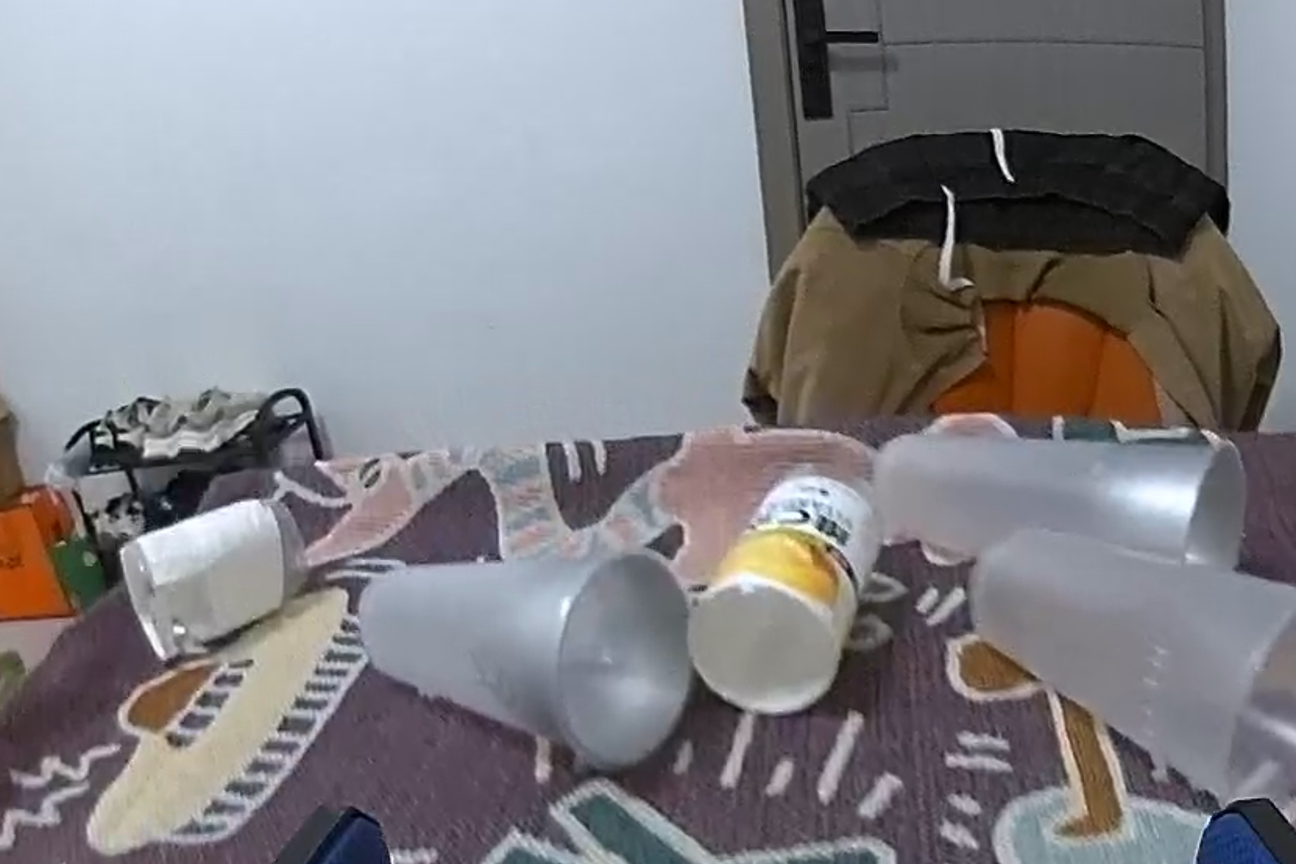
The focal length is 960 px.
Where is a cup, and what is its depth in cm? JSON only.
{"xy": [573, 655], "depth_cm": 34.2}
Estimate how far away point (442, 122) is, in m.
1.638
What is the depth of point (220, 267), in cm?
176.5
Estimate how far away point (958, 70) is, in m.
1.574
